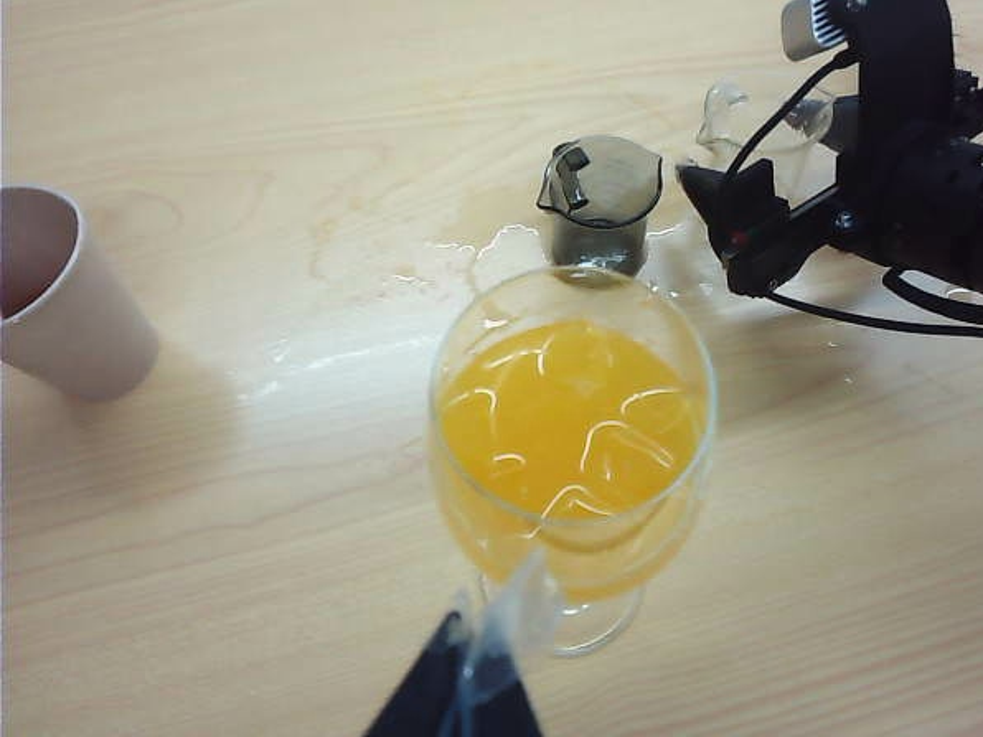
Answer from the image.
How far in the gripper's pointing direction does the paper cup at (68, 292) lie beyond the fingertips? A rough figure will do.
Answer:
22 centimeters
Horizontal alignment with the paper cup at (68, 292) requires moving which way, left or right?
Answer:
left
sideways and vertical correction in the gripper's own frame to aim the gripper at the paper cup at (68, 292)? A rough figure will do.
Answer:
left 19 centimeters and down 6 centimeters
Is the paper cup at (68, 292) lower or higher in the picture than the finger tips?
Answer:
higher
